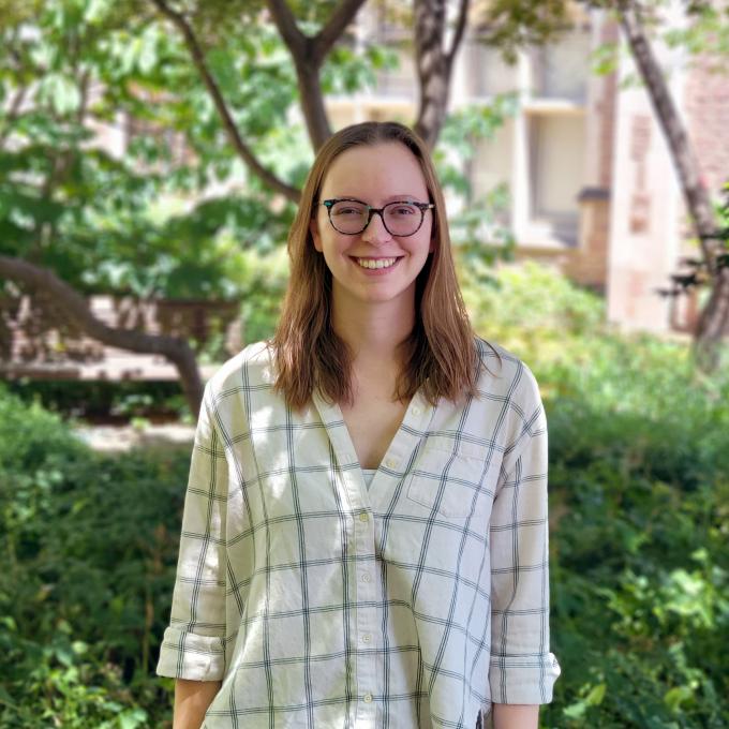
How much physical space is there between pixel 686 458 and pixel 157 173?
19.8 ft

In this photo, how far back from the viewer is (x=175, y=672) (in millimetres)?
1854

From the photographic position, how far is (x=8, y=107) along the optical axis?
12945 millimetres

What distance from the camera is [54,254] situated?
33.6ft

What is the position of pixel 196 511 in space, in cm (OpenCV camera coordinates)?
(-28, 24, 187)

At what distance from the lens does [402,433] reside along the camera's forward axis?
1.81 m

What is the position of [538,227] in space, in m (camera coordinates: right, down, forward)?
(2.54, -1.99, 16.52)

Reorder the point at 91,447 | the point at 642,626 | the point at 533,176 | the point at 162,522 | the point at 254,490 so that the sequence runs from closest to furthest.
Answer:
the point at 254,490
the point at 642,626
the point at 162,522
the point at 91,447
the point at 533,176

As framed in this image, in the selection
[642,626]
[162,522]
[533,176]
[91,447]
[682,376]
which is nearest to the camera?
[642,626]

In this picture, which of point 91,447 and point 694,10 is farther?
point 91,447

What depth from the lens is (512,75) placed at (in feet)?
53.8

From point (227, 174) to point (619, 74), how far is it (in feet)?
21.7

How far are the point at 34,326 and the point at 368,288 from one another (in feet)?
26.8

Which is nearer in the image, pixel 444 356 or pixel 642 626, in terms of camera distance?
pixel 444 356

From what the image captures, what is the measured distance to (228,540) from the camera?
187 centimetres

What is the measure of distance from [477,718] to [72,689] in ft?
6.95

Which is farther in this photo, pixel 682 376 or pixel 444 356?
pixel 682 376

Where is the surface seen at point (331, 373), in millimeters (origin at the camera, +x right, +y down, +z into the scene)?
(-54, 15, 1858)

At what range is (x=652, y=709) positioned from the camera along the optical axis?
10.7 ft

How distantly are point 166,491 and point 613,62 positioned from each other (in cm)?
725

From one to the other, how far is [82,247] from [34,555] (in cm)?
577

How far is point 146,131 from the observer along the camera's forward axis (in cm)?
1252

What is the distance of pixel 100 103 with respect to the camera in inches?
436
